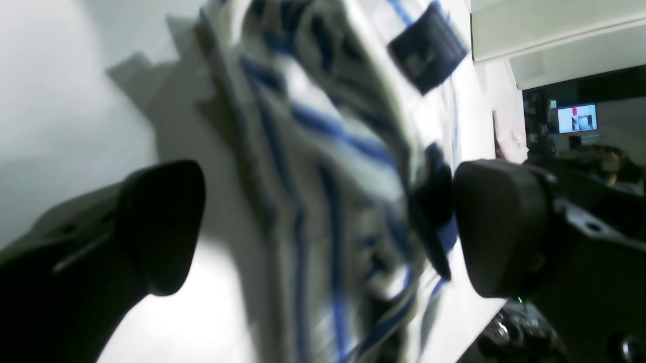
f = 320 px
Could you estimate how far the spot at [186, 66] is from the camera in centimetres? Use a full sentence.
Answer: The spot at [186, 66] has a depth from the camera of 12.8 cm.
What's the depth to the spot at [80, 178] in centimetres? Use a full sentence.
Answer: The camera is separated from the spot at [80, 178] by 9.9 cm.
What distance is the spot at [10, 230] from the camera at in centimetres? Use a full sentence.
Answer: The depth of the spot at [10, 230] is 8.6 cm.
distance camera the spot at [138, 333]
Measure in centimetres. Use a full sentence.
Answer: Measured from the camera, the spot at [138, 333] is 10.6 cm away.
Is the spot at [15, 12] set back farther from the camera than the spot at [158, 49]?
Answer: No
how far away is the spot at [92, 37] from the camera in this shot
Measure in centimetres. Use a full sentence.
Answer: The camera sees the spot at [92, 37] at a depth of 10.5 cm.
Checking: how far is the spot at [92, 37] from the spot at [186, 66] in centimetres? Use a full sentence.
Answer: Measured in 3D, the distance from the spot at [92, 37] to the spot at [186, 66] is 3.1 cm.
